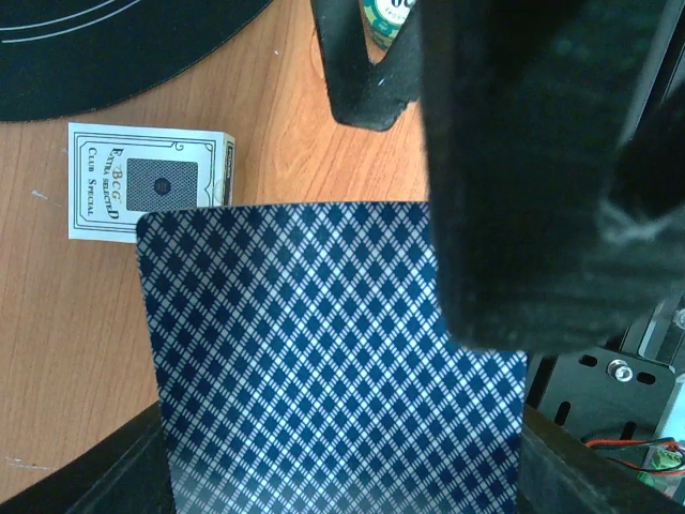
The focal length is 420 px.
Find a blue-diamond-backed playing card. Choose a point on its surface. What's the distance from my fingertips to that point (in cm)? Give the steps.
Where the fingertips would meet: at (341, 410), depth ≈ 9.5 cm
Blue-diamond-backed playing card: at (319, 391), depth ≈ 7.2 cm
Forward = object depth - fingertip depth = 7.2 - 9.5 = -2.3 cm
Right of the fingertips ≈ -0.4 cm
Down from the fingertips ≈ -1.2 cm
Distance = sqrt(forward^2 + right^2 + down^2) = sqrt((-2.3)^2 + (-0.4)^2 + (-1.2)^2) = 2.6 cm
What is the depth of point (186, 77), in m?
0.243
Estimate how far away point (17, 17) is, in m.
0.242
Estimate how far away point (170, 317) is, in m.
0.069
